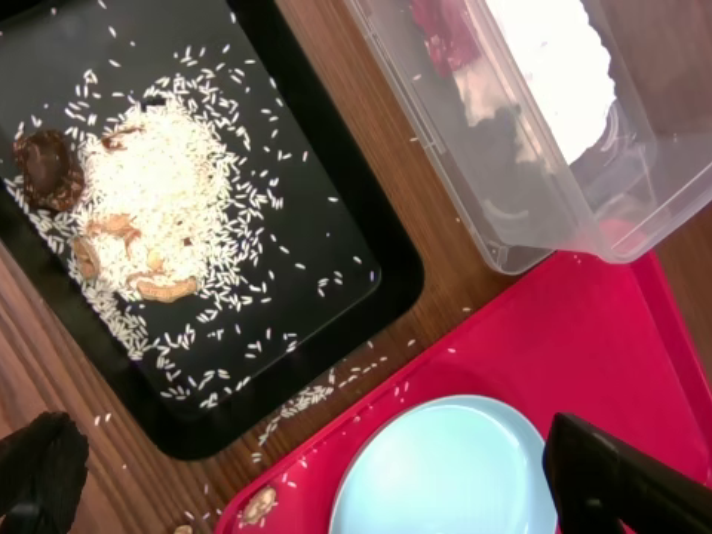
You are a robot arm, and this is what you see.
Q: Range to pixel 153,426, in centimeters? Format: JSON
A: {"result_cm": 27.2}
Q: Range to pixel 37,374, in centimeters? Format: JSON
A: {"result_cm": 25.9}
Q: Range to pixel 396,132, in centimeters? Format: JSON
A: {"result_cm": 33.9}
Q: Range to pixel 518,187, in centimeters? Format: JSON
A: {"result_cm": 30.5}
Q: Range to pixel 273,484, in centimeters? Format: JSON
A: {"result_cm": 31.1}
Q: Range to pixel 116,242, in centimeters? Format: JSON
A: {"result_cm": 27.0}
